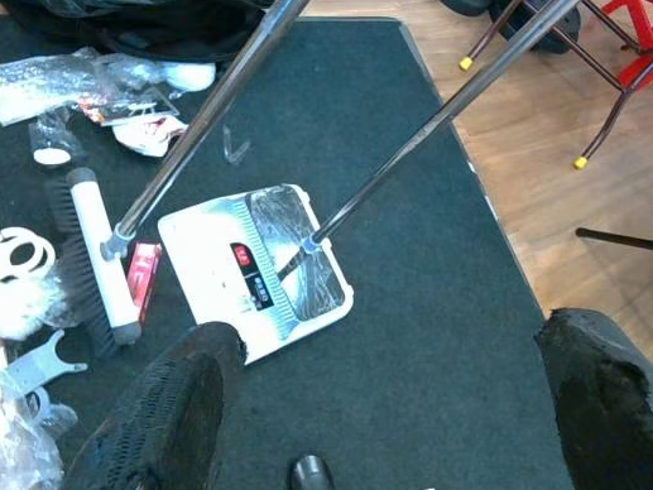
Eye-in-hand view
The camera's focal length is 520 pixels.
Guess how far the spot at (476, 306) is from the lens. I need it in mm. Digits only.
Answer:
1028
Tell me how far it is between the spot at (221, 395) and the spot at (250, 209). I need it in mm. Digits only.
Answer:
737
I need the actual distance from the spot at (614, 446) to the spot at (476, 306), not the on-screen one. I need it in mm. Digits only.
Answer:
1000
